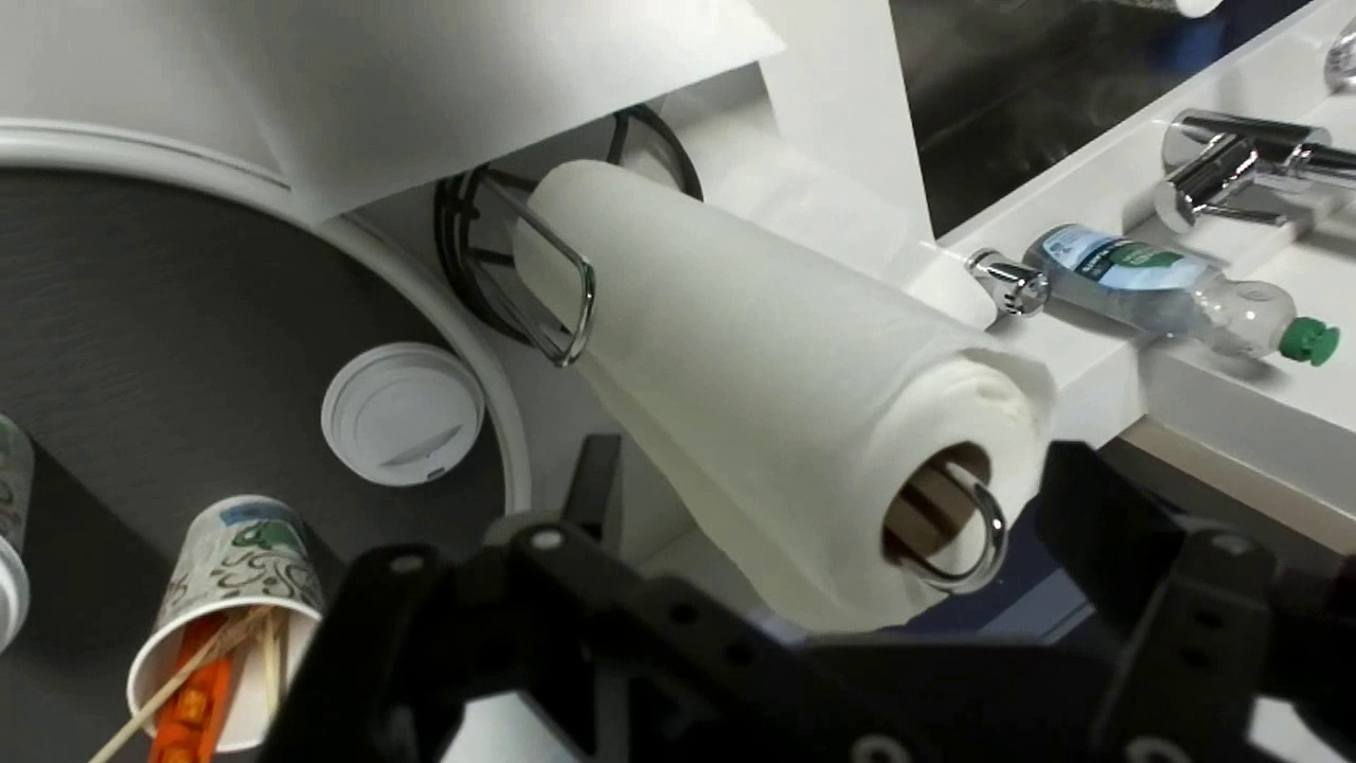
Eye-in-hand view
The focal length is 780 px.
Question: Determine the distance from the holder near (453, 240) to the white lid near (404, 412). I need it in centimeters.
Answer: 10.5 centimeters

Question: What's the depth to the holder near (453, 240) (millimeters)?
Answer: 447 millimeters

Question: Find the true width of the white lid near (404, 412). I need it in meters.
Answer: 0.090 meters

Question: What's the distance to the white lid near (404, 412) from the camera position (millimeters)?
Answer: 454 millimeters

